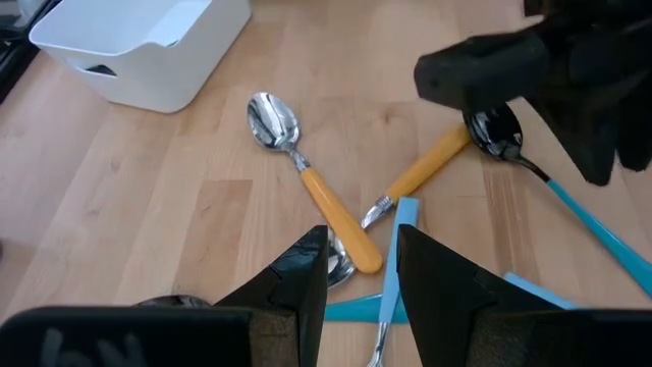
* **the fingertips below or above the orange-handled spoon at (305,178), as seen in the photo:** below
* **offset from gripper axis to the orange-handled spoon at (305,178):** left by 1.2 inches, down by 1.1 inches
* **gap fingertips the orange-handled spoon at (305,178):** 6.2 inches
